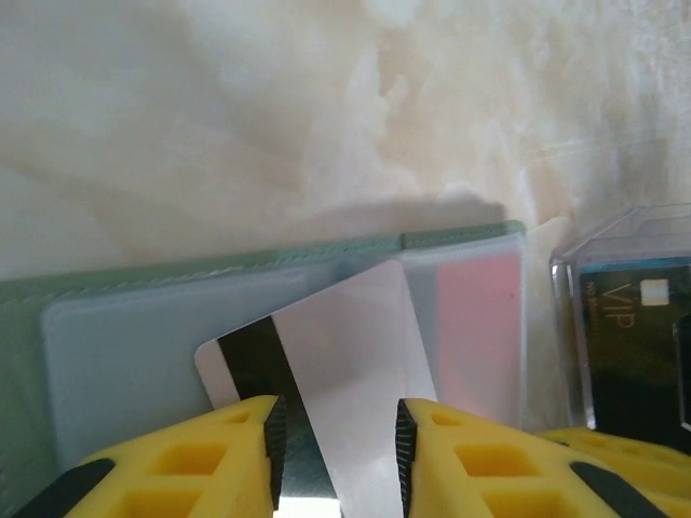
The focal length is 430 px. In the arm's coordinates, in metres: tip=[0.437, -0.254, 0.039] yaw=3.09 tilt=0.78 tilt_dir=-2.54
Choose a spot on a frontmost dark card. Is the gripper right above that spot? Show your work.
Frontmost dark card: pixel (637, 302)
Where the gripper would land: (317, 405)
Error right in the picture ≈ 0.144 m
Error up in the picture ≈ 0.017 m
Picture right, in the arm's axes = (cos(yaw), sin(yaw)) = (cos(3.09), sin(3.09)) = (-0.999, 0.052)
Picture up, in the arm's axes = (-sin(yaw), cos(yaw)) = (-0.052, -0.999)
Move = error right × picture right + error up × picture up = 0.144 × (-0.999, 0.052) + 0.017 × (-0.052, -0.999) = (-0.145, -0.009) m
New position = tip + move = (0.437, -0.254) + (-0.145, -0.009) = (0.292, -0.263) m
Length of the move = √((-0.145)² + (-0.009)²) = 0.145 m
Lined up (within 0.02 m)? 0.145 ≥ 0.02, so no
